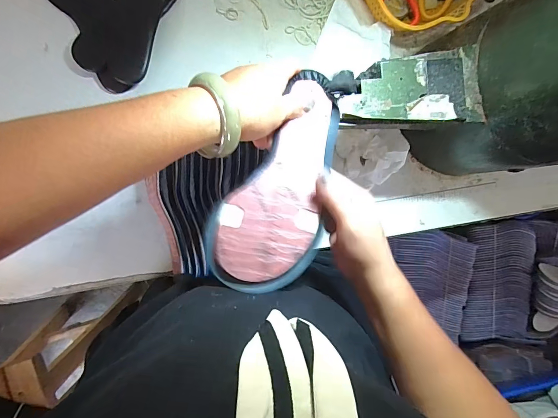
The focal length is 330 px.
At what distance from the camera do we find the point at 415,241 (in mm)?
1106

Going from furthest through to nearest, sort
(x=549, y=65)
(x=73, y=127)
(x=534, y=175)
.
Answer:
(x=534, y=175)
(x=549, y=65)
(x=73, y=127)

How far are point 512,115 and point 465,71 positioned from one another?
0.073m

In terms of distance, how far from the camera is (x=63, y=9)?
0.497 m

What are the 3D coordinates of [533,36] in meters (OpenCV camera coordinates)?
(0.242, -0.164, 0.318)

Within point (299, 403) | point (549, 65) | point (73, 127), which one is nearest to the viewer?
point (299, 403)

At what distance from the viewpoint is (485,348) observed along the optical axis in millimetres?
1145

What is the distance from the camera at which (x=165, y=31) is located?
0.509 metres

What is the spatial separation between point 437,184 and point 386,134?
0.134 meters

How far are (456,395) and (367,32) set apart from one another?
1.658 ft

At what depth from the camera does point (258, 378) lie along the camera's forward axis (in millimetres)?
168

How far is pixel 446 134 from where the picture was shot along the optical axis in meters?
0.560

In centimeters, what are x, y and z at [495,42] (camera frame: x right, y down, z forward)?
(23.6, -18.2, 36.5)

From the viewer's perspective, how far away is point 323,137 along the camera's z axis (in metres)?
0.359

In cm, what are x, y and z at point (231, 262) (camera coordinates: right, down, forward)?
(-4.5, 5.1, 32.0)

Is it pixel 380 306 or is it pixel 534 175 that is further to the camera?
pixel 534 175

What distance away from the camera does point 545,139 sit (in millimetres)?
349

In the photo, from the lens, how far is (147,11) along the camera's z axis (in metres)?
0.507

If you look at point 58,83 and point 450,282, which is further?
point 450,282

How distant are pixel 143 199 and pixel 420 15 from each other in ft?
1.713

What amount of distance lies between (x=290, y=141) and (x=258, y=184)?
61mm

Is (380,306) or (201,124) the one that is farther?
(380,306)

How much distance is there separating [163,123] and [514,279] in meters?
1.299
